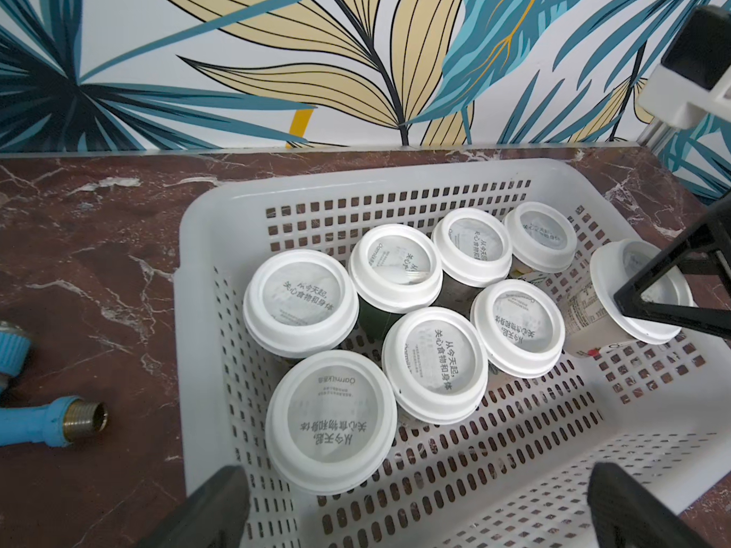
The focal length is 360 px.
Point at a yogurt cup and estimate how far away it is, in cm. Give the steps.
Pixel: (331, 415)
Opposite edges: (266, 422), (396, 422)
Size in the image = 396 − 266 = 130 px
True size ≈ 6.9 cm
Depth = focal length × true size ÷ size in the image = 360 × 6.9 ÷ 130 = 19.1 cm
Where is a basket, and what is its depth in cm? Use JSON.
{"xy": [469, 517], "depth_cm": 25.1}
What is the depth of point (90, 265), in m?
0.29
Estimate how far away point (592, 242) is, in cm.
34.6
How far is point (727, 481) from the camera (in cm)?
32.9
